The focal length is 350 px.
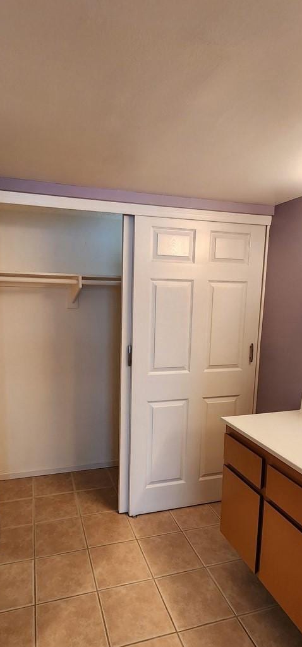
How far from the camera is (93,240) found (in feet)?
8.99

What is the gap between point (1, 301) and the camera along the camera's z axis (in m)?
2.53

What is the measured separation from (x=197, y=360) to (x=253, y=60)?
1.66 m

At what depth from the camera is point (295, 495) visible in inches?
53.3

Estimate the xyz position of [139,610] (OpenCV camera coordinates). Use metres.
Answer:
(-0.06, 1.36, 1.57)

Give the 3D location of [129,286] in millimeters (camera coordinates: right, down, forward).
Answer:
(-137, -222, 2188)

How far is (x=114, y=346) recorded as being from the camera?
112 inches

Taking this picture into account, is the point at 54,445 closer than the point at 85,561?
No

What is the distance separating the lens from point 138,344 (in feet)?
7.22

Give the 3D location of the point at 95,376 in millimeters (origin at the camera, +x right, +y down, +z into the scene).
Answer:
(-458, 441, 2823)

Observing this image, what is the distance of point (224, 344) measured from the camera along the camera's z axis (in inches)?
94.8

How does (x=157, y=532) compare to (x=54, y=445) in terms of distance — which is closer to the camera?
(x=157, y=532)

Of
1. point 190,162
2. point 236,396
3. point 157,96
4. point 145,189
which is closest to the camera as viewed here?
point 157,96

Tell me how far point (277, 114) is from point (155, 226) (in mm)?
1033

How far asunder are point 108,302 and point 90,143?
146 centimetres

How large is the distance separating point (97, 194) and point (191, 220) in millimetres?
602

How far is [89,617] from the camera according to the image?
152 cm

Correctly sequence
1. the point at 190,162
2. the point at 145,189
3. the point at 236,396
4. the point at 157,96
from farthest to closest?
the point at 236,396 → the point at 145,189 → the point at 190,162 → the point at 157,96

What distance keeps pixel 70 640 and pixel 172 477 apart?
1.13 metres

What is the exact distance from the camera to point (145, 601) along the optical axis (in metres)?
1.62

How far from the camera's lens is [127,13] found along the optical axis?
2.66 feet

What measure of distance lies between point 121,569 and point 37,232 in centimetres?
224

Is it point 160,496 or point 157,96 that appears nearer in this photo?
point 157,96
